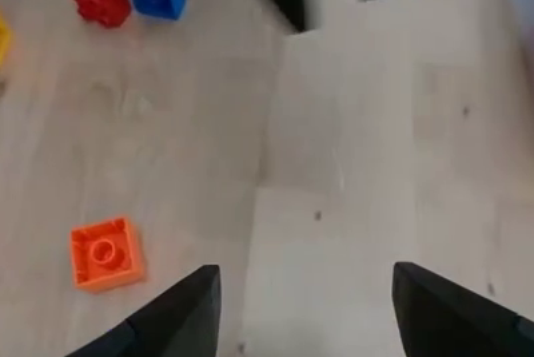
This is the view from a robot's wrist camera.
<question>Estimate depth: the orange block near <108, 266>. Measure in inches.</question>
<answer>8.8</answer>
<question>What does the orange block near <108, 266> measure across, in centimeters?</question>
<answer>3.5</answer>
